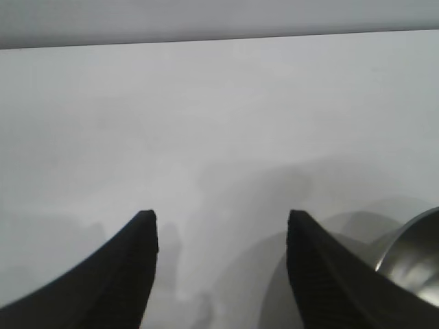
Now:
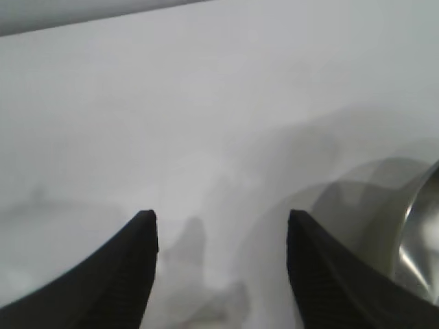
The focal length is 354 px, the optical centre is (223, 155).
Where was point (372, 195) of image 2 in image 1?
hidden
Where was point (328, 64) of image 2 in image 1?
[327, 122]
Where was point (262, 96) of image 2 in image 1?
[257, 143]
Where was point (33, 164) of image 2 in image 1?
out of view
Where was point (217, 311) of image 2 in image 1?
out of view
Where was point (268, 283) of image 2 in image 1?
out of view
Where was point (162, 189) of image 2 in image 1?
hidden
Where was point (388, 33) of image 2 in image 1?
[386, 102]
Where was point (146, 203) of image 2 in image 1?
hidden
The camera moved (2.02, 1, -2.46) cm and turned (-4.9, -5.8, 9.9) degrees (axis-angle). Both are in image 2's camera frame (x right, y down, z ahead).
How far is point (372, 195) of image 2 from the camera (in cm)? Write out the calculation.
In image 1: hidden, so can't triangulate
Estimated depth ≈ 30.7 cm
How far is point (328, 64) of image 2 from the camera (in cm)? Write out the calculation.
In image 1: (327, 122)
Lens distortion: small
Corrected for the turn = (327, 122) rotated by (4.9, 5.8, -9.9) degrees = (359, 68)
Parallax in x = 359 - 328 = 31 px
Pixels from centre = 359 - 223 = 136 px
Depth = (focal length · move right - pixels from centre · move ahead) / parallax = (354 · 2.02 - 136 · (-2.46)) / 31 = (715.08 - (-334.56)) / 31 = 1049.64 / 31 = 33.9 cm
